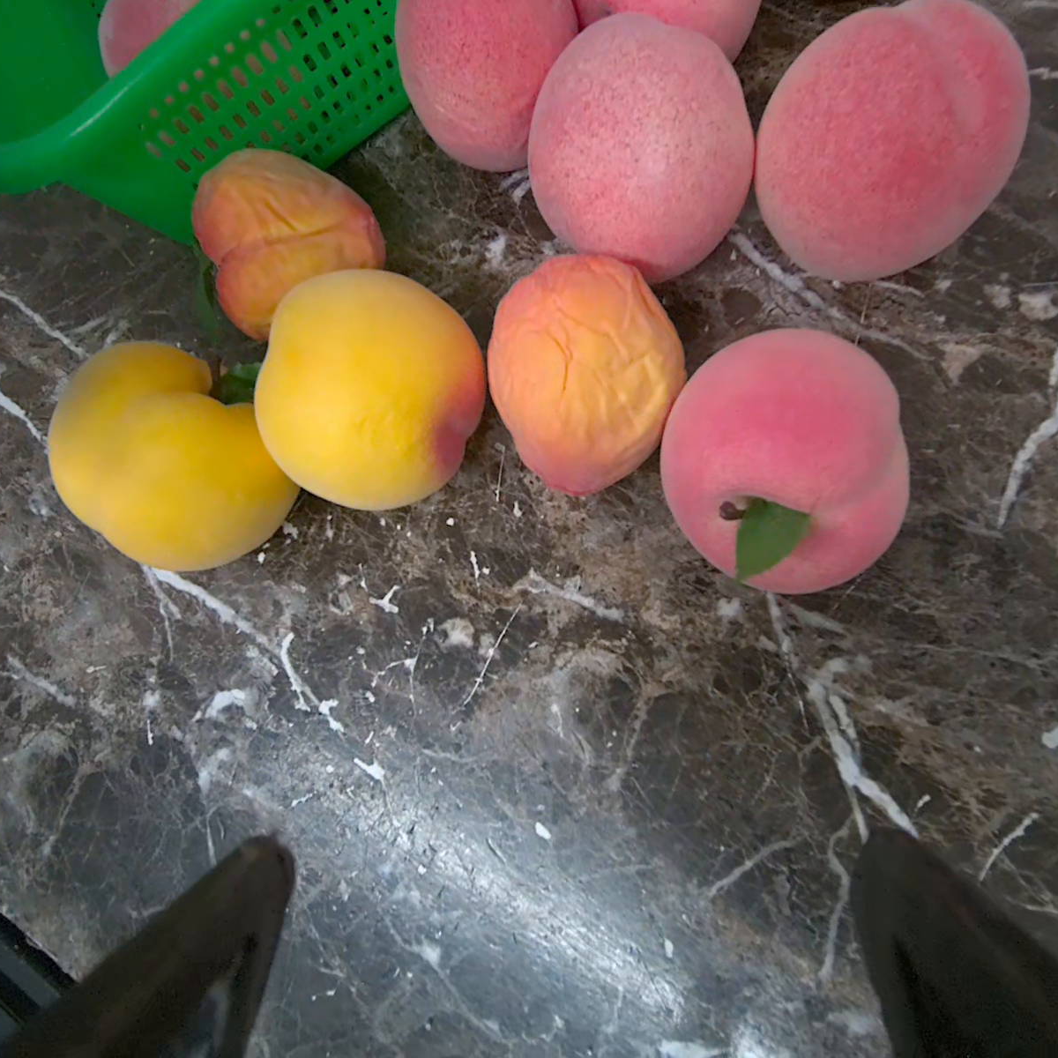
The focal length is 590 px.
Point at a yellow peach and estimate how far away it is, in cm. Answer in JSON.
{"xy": [583, 350], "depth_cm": 18.3}
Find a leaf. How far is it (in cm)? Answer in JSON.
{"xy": [771, 526], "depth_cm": 16.5}
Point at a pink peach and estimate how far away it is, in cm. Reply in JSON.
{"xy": [783, 420], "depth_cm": 16.4}
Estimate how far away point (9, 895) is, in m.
0.260
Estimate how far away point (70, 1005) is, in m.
0.061
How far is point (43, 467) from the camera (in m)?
0.300
